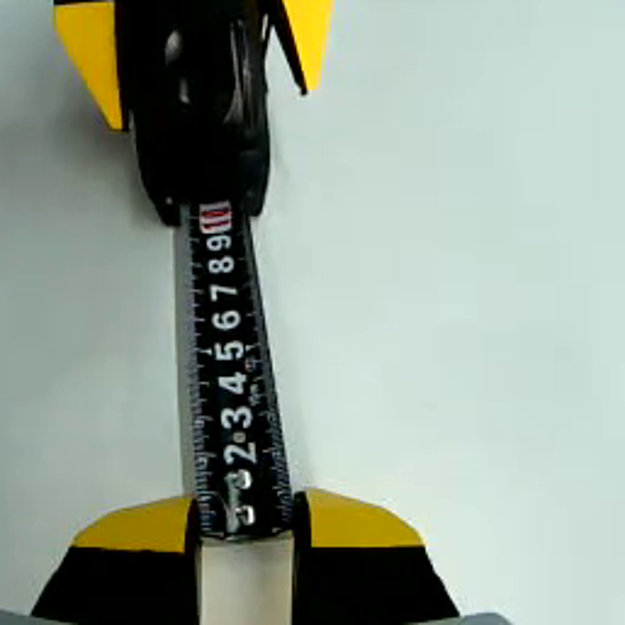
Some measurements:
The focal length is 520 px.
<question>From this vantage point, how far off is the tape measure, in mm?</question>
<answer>128 millimeters</answer>
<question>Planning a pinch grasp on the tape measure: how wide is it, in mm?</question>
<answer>23 millimeters</answer>
